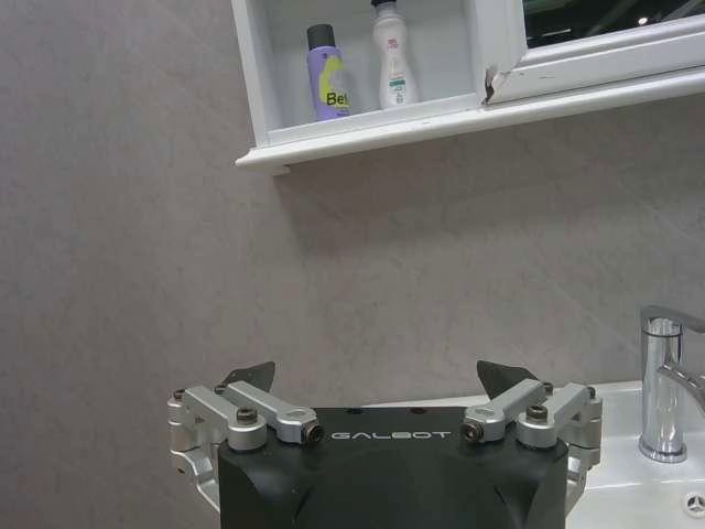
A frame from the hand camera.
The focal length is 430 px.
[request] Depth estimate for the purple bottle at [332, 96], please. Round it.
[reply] 53 centimetres
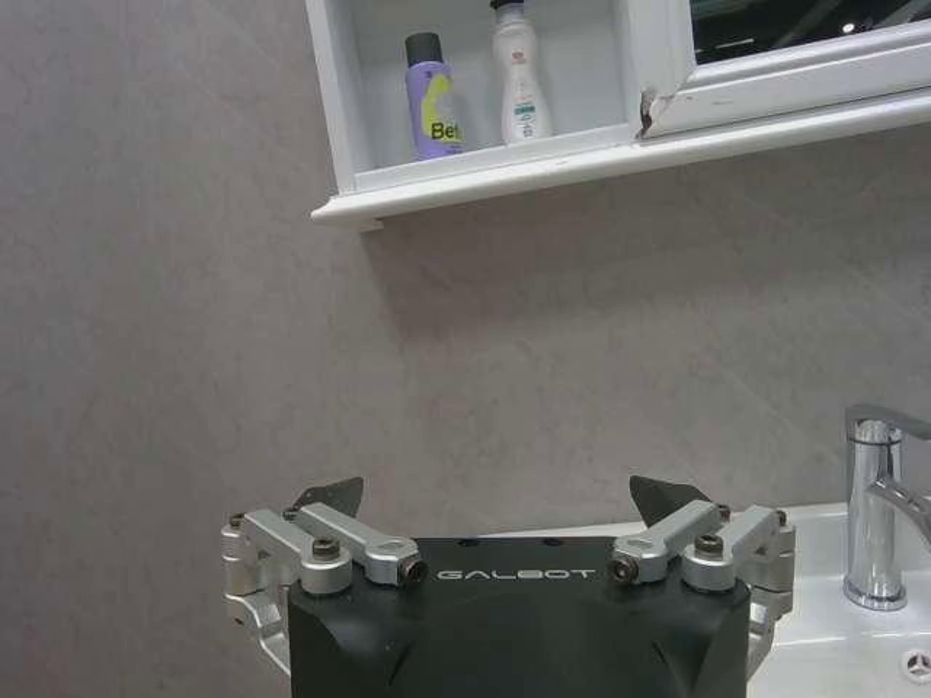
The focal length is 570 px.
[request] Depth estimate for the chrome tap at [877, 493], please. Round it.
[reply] 50 centimetres
